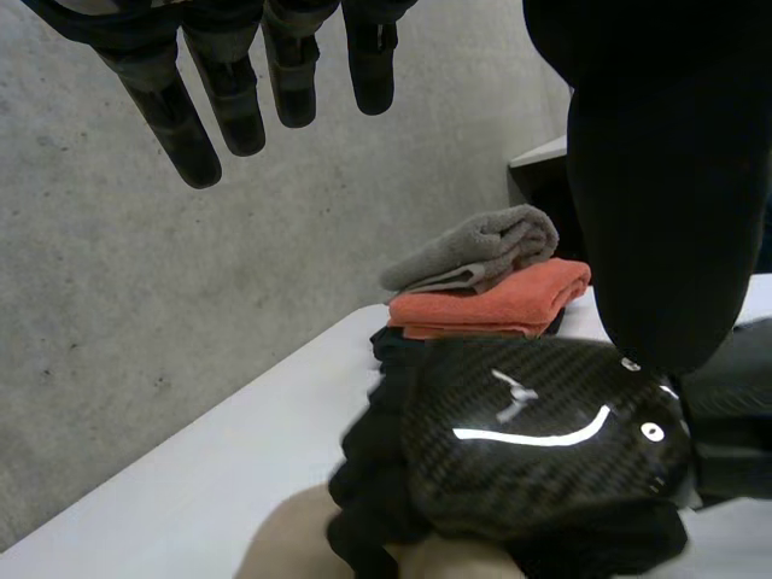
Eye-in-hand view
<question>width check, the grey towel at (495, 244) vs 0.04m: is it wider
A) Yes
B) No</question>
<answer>A)</answer>
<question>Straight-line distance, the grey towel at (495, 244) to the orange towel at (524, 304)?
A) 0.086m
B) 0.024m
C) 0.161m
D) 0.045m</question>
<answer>A)</answer>
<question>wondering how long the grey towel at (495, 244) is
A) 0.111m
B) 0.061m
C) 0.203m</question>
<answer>C)</answer>
